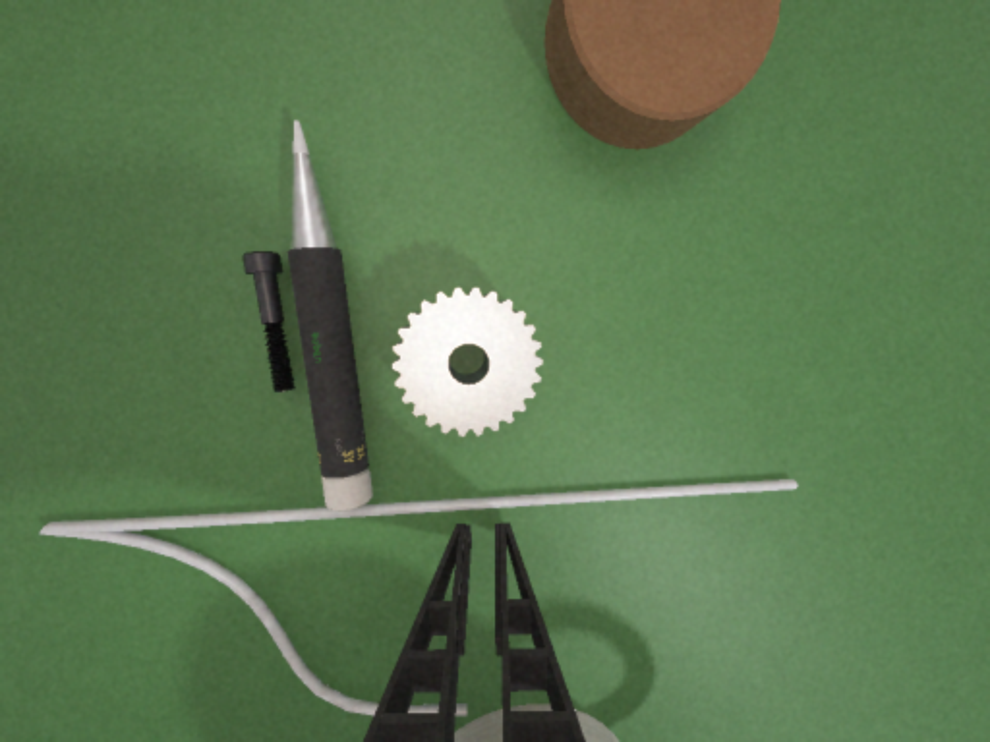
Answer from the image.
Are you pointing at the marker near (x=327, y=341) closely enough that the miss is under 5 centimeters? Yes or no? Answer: no
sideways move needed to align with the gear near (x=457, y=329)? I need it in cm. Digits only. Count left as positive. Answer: 0.6
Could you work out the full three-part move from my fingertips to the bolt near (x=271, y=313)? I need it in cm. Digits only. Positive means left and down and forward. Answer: 5.8, -7.1, 1.1
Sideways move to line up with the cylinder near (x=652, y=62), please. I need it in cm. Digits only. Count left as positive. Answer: -4.2
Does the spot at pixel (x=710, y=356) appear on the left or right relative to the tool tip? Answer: right
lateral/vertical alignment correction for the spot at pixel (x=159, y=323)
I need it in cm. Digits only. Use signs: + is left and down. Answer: 9.2, -6.7
